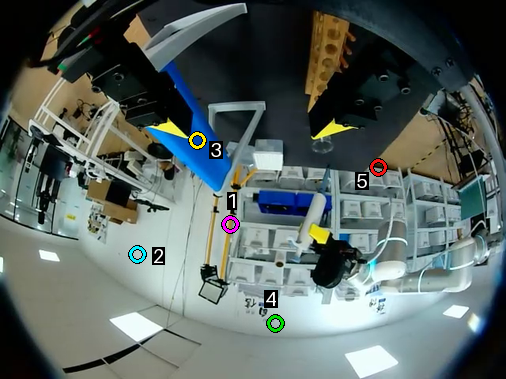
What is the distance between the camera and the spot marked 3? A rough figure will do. around 0.2 m
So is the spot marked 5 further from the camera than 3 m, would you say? no
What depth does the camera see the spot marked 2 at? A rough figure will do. around 2.5 m
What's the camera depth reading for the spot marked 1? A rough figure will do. around 1.8 m
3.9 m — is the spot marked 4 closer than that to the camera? yes
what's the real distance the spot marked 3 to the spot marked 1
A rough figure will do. around 1.6 m
